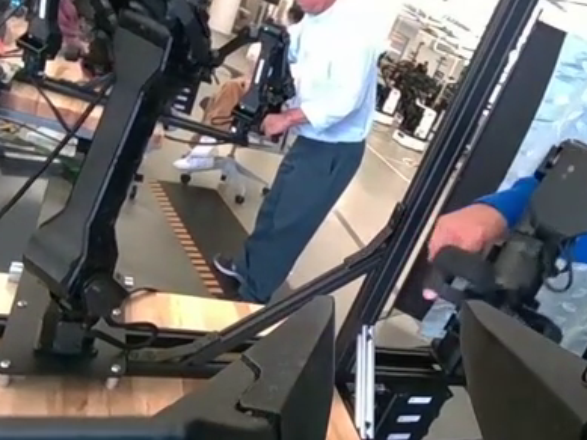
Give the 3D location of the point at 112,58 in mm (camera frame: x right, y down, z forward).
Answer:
(-173, -157, 510)

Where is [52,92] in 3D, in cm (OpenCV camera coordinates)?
(-76.2, -40.6, 170.1)

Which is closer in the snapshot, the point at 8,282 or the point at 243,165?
the point at 8,282

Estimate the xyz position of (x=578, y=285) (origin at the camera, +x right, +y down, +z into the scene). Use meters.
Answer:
(1.420, 0.325, 2.246)

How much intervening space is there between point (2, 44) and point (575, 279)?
8.537ft

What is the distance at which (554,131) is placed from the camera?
2.340 m

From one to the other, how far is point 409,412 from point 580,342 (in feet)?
6.004

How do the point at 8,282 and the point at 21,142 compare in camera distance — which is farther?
the point at 21,142

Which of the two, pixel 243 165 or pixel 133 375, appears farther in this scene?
pixel 243 165

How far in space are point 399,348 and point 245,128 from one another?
130.4 centimetres

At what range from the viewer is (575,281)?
7.428ft

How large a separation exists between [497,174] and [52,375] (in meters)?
2.417

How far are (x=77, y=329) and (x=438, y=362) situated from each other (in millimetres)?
603

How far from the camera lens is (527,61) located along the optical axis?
93.76 inches

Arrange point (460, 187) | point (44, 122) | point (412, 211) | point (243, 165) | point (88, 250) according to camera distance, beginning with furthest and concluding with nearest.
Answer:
point (243, 165) → point (460, 187) → point (44, 122) → point (412, 211) → point (88, 250)

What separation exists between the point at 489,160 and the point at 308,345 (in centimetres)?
270.1

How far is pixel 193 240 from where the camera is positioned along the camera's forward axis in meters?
3.084

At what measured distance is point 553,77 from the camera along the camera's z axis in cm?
236.4

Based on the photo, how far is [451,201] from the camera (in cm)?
268.5

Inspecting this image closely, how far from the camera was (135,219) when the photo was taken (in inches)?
121.98

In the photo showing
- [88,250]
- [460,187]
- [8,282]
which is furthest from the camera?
[460,187]

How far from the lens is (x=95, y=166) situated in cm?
52.6

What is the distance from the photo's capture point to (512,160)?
2488 millimetres
